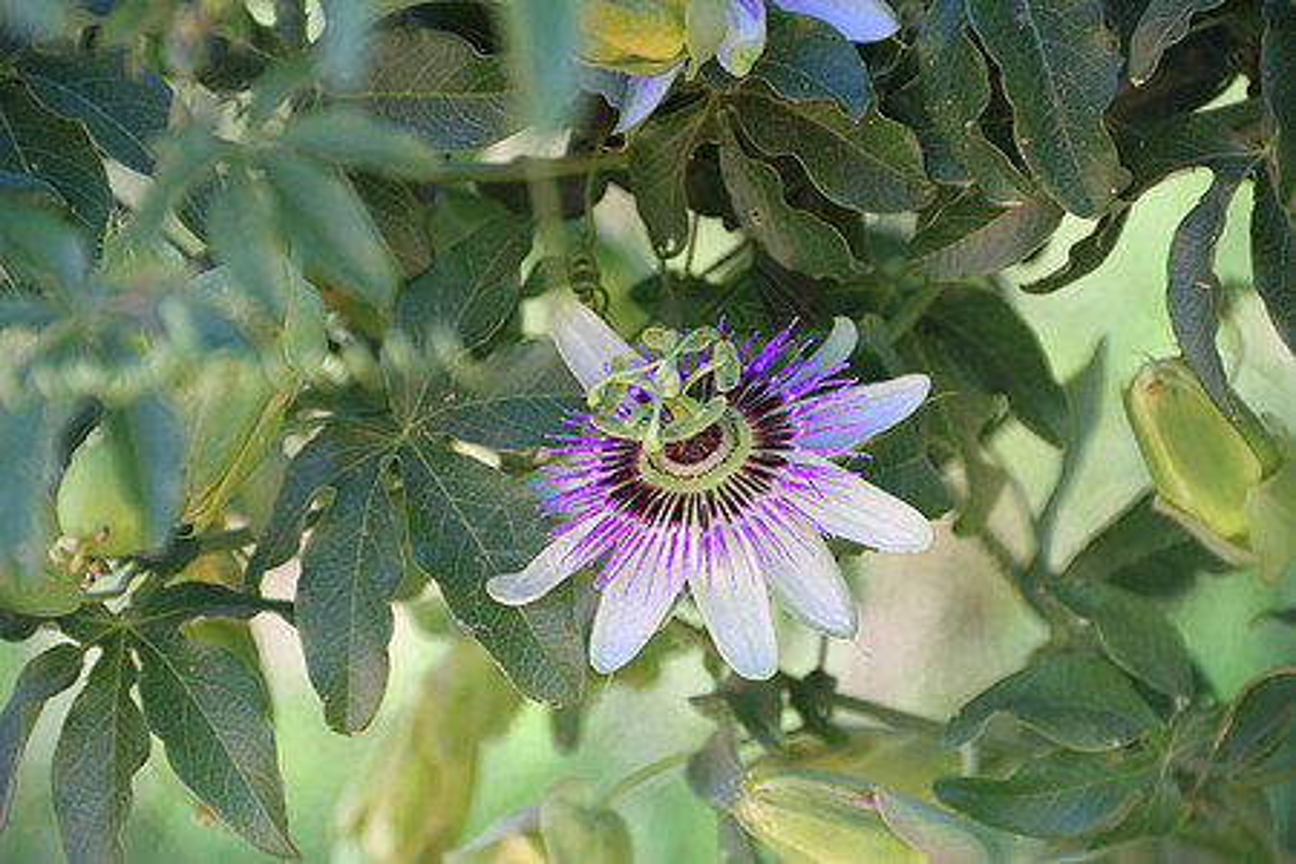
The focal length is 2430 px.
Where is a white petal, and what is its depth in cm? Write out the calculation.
Position in the image: (738, 614)
Edges: (718, 554), (758, 678)
Span in the image = √((758 - 718)² + (678 - 554)²) = 130 px
Physical span ≈ 2.1 cm
Depth = focal length · physical span / span in the image = 2430 · 2.1 / 130 = 39.3 cm
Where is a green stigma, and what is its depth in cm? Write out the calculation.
Position in the image: (666, 390)
Edges: (594, 424), (735, 352)
Span in the image = √((735 - 594)² + (424 - 352)²) = 158 px
Physical span ≈ 2.5 cm
Depth = focal length · physical span / span in the image = 2430 · 2.5 / 158 = 38.4 cm
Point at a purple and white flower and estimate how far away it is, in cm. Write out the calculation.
Position in the image: (718, 491)
Edges: (488, 588), (925, 393)
Span in the image = √((925 - 488)² + (588 - 393)²) = 479 px
Physical span ≈ 7.8 cm
Depth = focal length · physical span / span in the image = 2430 · 7.8 / 479 = 39.6 cm
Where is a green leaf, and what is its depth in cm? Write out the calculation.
Position in the image: (349, 597)
Edges: (341, 730), (364, 462)
Span in the image = √((364 - 341)² + (730 - 462)²) = 269 px
Physical span ≈ 4.4 cm
Depth = focal length · physical span / span in the image = 2430 · 4.4 / 269 = 39.7 cm
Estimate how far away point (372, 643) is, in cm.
38.9
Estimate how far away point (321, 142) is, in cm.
28.1
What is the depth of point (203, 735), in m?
0.398
